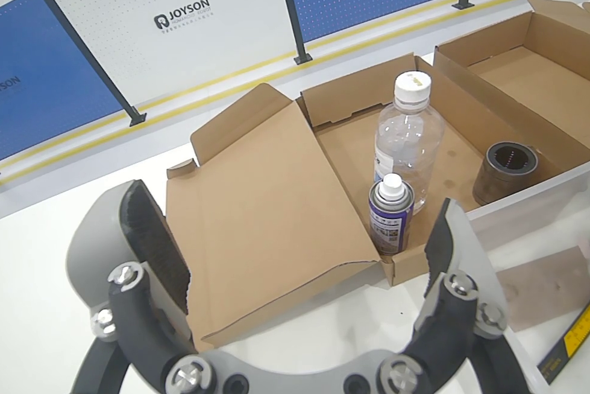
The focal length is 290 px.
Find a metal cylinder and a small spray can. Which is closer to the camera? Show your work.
Metal cylinder: at (509, 164), depth ≈ 32.6 cm
Small spray can: at (391, 197), depth ≈ 27.4 cm
Depths: 27.4 < 32.6
Closer to the camera: small spray can
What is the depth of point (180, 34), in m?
2.081
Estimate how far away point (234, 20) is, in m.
2.107
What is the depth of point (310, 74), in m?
2.197
